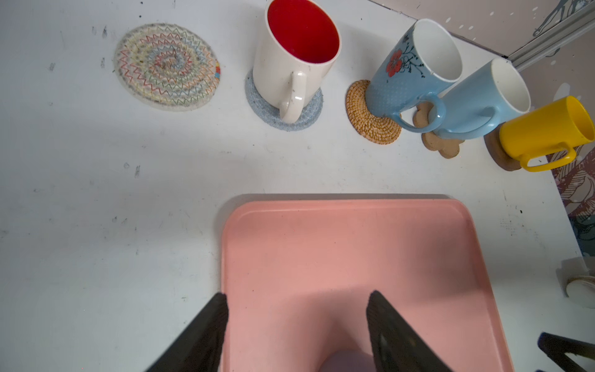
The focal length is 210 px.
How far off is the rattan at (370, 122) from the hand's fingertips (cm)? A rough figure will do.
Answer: 29 centimetres.
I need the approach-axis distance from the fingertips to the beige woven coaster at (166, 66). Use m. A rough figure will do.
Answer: 0.20 metres.
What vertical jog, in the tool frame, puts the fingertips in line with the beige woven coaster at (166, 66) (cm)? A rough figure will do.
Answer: 9 centimetres up.
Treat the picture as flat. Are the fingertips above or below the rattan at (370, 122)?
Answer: Below.
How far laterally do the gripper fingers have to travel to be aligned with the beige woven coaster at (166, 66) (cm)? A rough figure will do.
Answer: 14 centimetres to the left.
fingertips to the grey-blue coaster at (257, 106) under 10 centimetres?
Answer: No.
